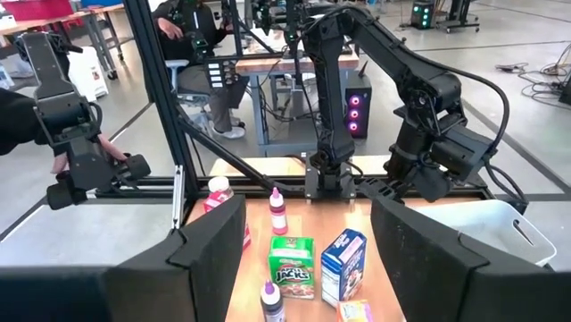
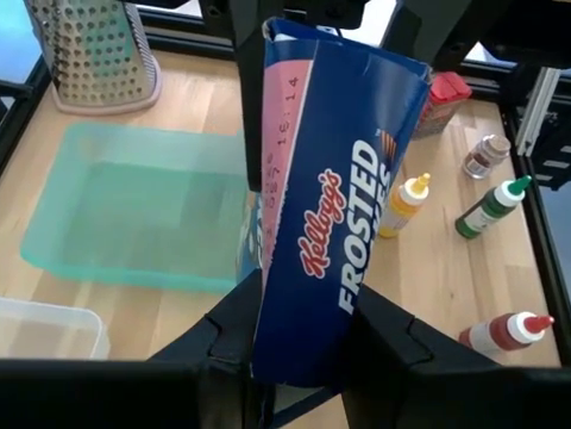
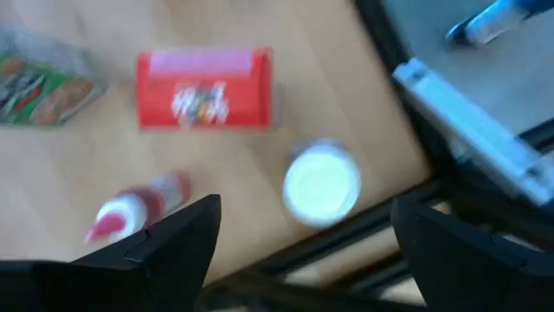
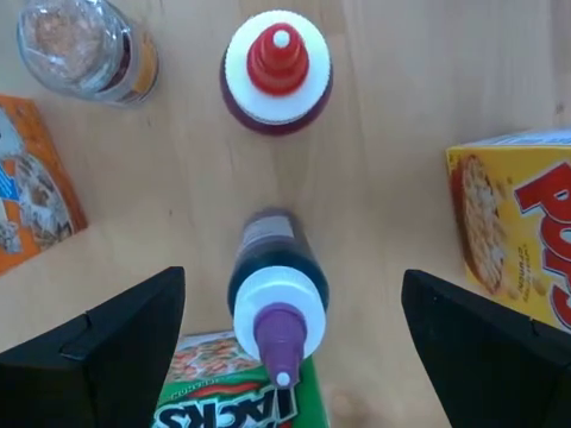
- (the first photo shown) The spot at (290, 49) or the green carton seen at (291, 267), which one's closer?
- Between the green carton seen at (291, 267) and the spot at (290, 49), the one closer to the camera is the green carton seen at (291, 267).
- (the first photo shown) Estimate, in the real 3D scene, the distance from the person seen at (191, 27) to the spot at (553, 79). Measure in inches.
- The estimated distance from the spot at (553, 79) to the person seen at (191, 27) is 156.7 in.
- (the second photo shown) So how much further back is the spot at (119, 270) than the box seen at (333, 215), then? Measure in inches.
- The depth gap between the box seen at (333, 215) and the farther spot at (119, 270) is 14.2 in.
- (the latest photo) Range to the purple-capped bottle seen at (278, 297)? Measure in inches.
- Seen from the camera, the purple-capped bottle seen at (278, 297) lies at a depth of 4.3 in.
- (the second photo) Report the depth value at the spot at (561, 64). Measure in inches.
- Looking through the camera, the spot at (561, 64) is about 5.9 in away.
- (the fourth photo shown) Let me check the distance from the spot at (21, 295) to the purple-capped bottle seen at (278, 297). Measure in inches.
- The distance of the spot at (21, 295) from the purple-capped bottle seen at (278, 297) is about 7.0 in.
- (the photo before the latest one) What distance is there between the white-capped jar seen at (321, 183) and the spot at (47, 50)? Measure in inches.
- In the real scene, the white-capped jar seen at (321, 183) and the spot at (47, 50) are separated by 9.2 in, point to point.
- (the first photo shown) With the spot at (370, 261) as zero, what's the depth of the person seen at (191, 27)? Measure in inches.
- Taking the spot at (370, 261) as the reference, the person seen at (191, 27) is farther away by 50.4 in.
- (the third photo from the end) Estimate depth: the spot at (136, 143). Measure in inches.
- The camera is separated from the spot at (136, 143) by 20.3 in.
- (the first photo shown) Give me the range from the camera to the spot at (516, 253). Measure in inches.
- The distance between the lens and the spot at (516, 253) is 21.5 in.
